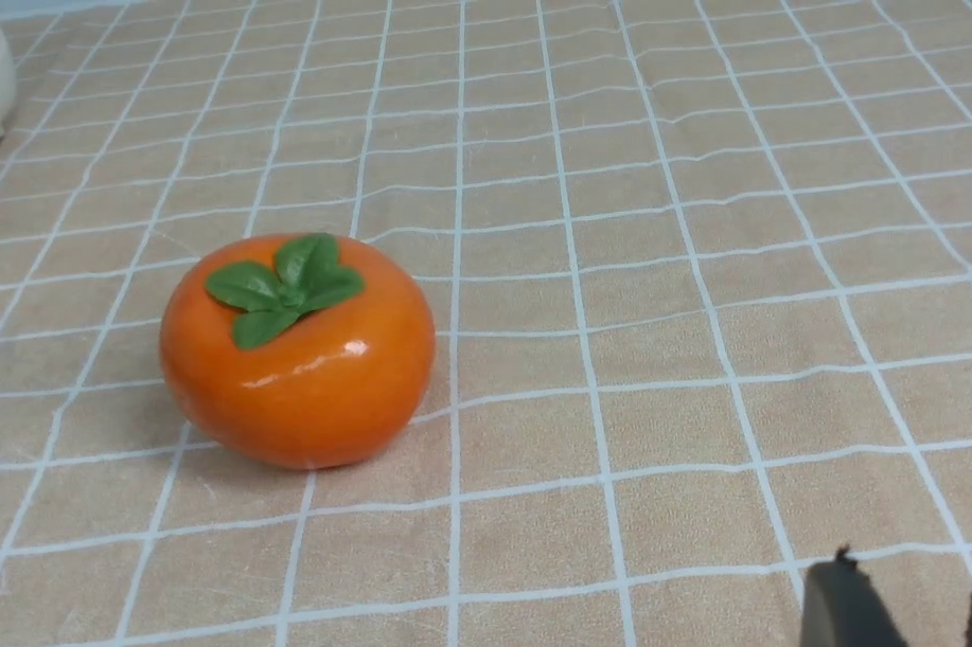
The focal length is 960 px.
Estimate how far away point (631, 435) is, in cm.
31.6
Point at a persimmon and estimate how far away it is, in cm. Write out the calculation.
Pixel: (299, 361)
Edge pixels: (160, 352), (434, 352)
Span in pixels = 434 - 160 = 274 px
Real span ≈ 8.3 cm
Depth = focal length · real span / span in pixels = 960 · 8.3 / 274 = 29.1 cm
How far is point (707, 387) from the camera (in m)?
0.330
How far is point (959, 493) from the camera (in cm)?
28.6
